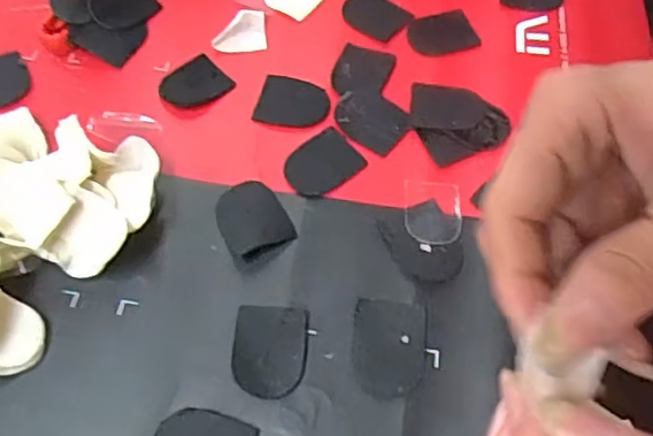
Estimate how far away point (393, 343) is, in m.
0.251
